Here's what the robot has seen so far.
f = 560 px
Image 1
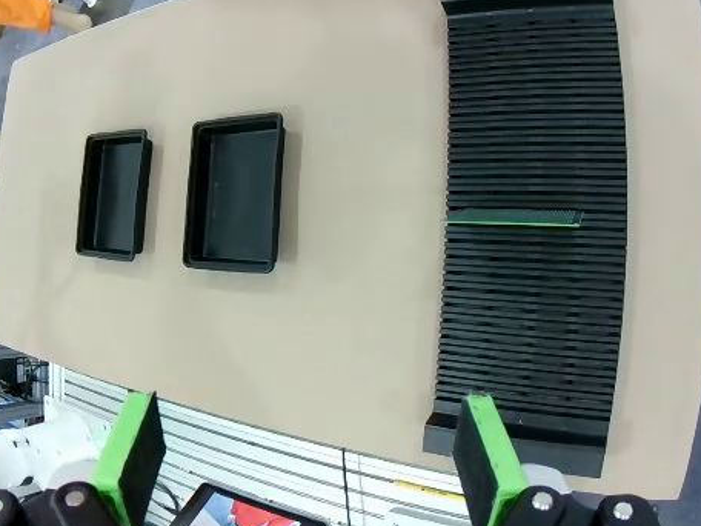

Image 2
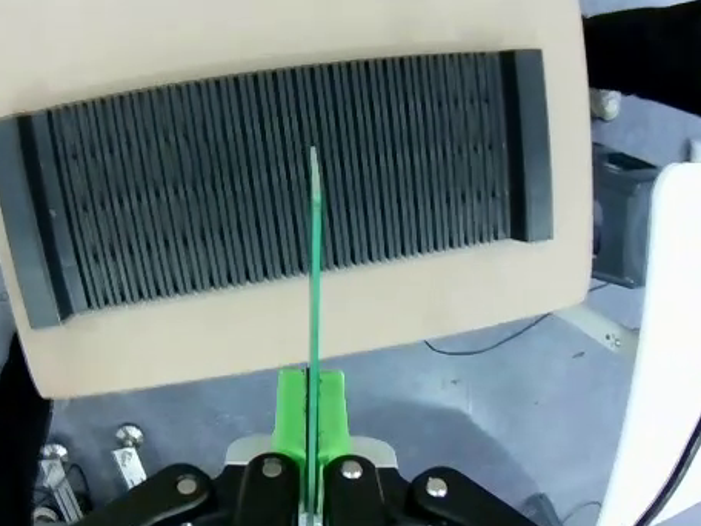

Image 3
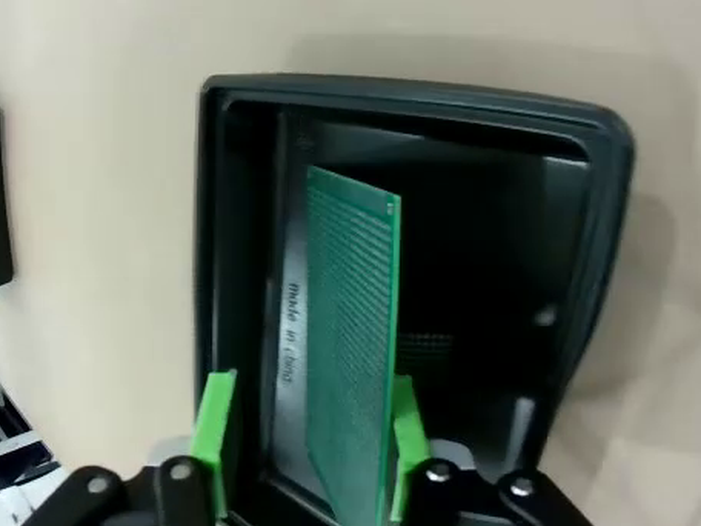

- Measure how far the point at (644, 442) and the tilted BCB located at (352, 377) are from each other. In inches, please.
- About 3.6 inches
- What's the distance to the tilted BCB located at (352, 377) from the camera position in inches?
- About 6.5 inches
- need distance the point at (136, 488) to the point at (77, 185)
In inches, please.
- About 11.0 inches
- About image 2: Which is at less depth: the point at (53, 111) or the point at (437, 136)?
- The point at (53, 111)
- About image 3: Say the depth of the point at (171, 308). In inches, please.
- About 10.8 inches
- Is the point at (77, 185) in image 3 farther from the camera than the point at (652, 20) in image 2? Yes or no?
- No
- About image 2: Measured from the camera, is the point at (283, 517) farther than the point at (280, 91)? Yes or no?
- No
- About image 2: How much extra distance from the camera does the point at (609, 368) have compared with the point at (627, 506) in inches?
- About 43.8 inches
